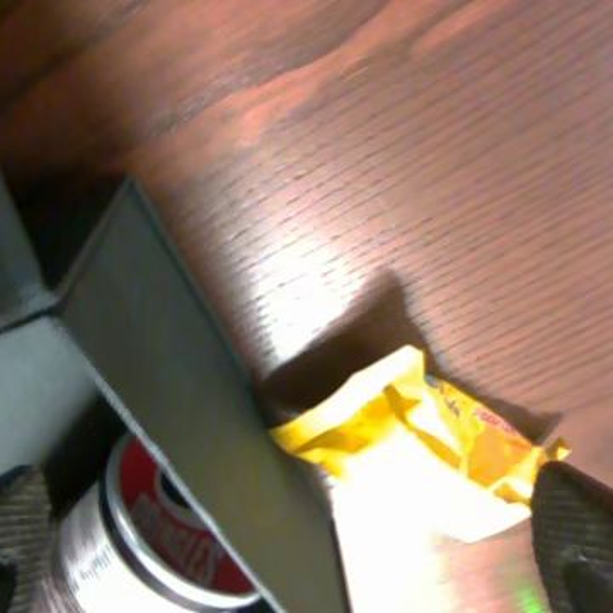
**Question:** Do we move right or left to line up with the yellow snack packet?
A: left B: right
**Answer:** B

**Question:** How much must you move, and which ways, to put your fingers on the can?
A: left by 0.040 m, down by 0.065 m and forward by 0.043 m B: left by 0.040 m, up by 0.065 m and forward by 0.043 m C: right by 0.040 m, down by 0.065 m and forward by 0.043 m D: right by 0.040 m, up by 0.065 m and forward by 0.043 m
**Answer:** A

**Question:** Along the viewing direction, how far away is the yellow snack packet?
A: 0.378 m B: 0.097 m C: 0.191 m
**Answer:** C

